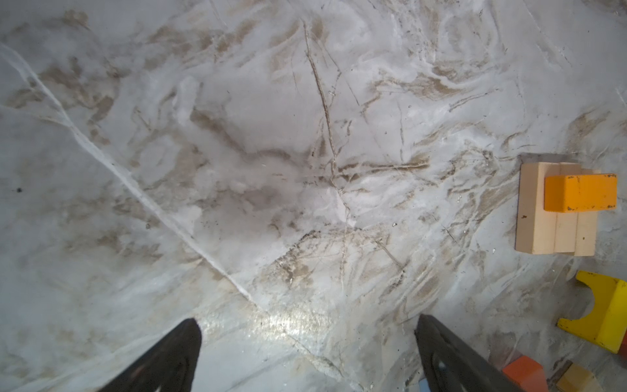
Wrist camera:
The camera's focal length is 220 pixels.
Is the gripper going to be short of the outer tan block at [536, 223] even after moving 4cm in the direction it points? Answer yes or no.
yes
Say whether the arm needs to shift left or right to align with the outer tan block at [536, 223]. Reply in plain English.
With the gripper as reference, the outer tan block at [536, 223] sits to the right.
